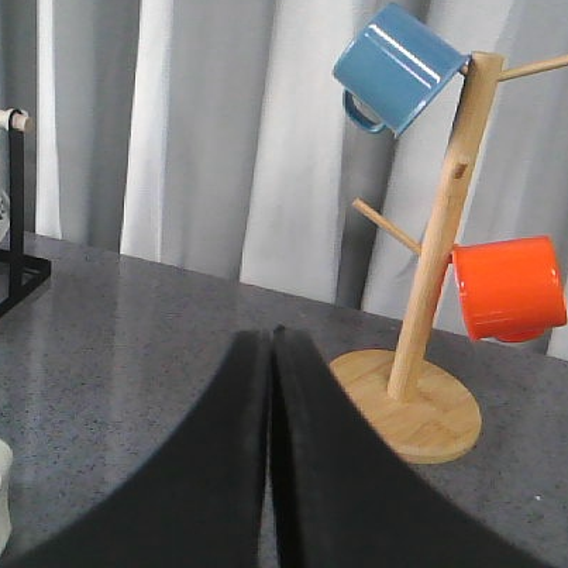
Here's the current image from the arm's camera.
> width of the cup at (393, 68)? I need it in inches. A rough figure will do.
Maybe 3 in.
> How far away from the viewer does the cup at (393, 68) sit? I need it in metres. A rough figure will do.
Around 0.47 m.
